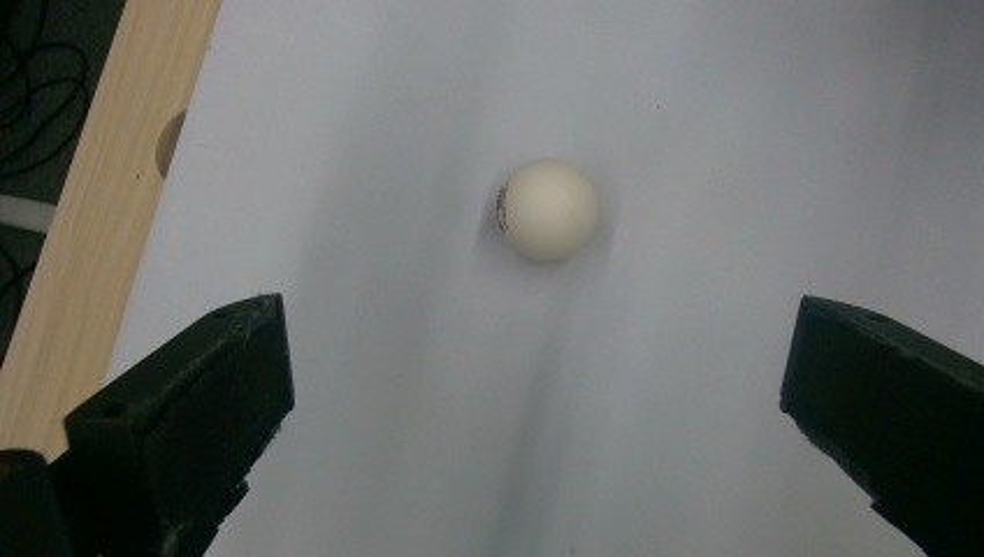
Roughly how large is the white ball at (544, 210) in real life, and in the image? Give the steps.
Physical size ≈ 3.8 cm
Endpoints: (497, 210), (597, 210)
Apparent size = 597 − 497 = 100 px
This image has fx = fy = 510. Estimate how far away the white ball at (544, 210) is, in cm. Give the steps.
Distance = focal length × physical size ÷ apparent size = 510 × 3.8 ÷ 100 = 19.4 cm
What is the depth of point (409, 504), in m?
0.217
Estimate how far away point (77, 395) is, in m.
0.285
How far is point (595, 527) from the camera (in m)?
0.201
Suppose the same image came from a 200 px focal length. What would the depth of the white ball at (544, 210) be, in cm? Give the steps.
Distance = focal length × physical size ÷ apparent size = 200 × 3.8 ÷ 100 = 7.6 cm
